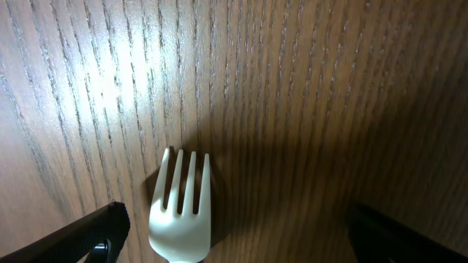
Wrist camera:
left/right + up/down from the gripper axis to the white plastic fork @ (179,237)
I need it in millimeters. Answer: Left 21 millimeters / down 4 millimeters
